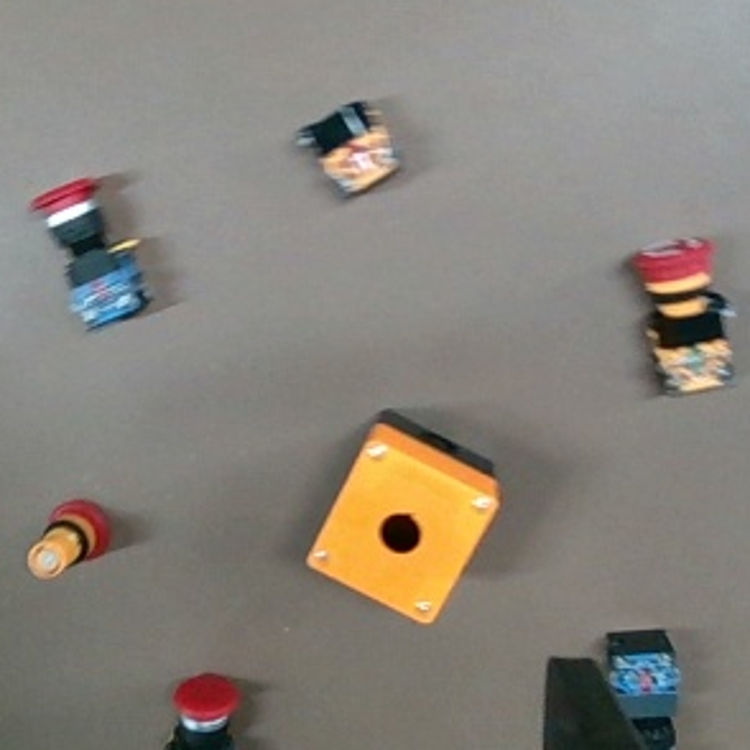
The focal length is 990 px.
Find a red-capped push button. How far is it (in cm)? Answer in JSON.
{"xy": [202, 741], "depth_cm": 58.5}
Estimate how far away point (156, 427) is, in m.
0.576
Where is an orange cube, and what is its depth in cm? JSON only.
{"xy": [401, 521], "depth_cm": 50.9}
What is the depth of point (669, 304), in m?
0.498
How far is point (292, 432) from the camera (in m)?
0.564
